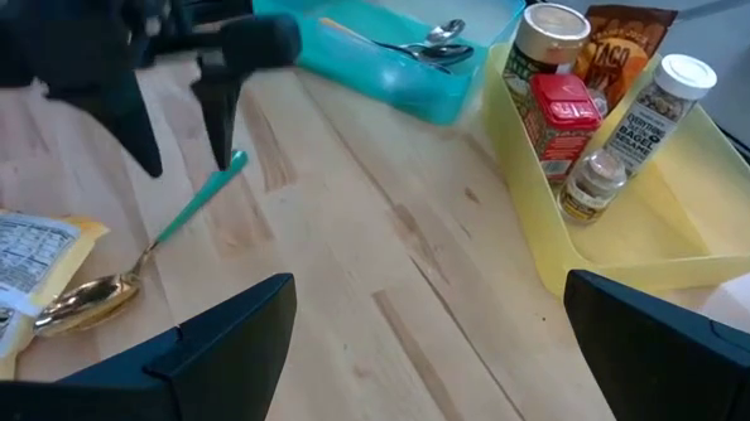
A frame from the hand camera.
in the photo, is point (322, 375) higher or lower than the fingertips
Point (322, 375) is lower in the photo.
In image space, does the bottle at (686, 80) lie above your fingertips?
Yes.
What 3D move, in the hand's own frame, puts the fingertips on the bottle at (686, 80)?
Move the gripper 8.4 in to the right, 1.9 in up and 9.8 in forward.
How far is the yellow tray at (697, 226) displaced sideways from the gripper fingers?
Close to 10.3 in to the right.
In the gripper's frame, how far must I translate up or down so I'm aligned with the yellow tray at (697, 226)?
It's 3.1 in down.
